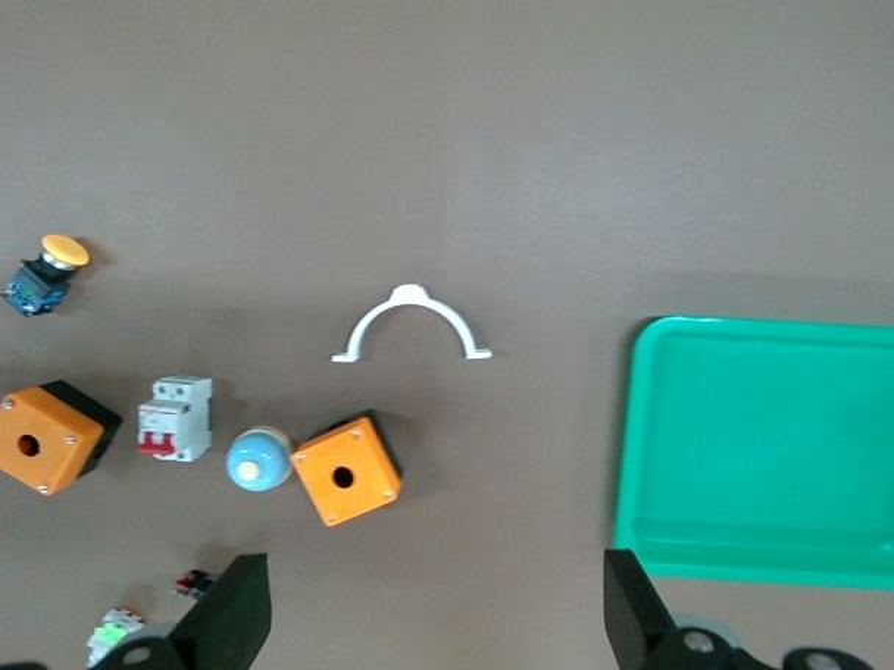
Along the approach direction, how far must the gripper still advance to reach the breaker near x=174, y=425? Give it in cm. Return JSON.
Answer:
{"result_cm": 35.2}
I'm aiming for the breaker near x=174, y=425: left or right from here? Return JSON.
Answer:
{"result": "left"}
